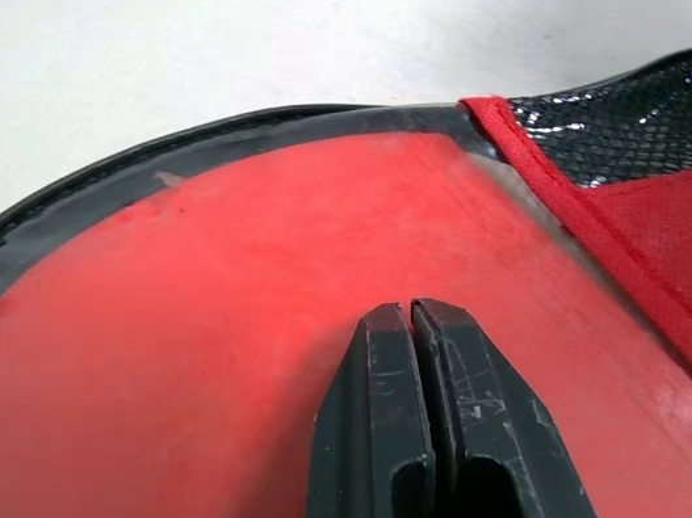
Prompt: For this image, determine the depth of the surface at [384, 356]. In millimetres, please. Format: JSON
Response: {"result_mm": 75}

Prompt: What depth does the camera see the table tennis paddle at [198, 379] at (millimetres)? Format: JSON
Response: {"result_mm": 100}

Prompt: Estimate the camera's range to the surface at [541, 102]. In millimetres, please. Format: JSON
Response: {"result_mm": 146}

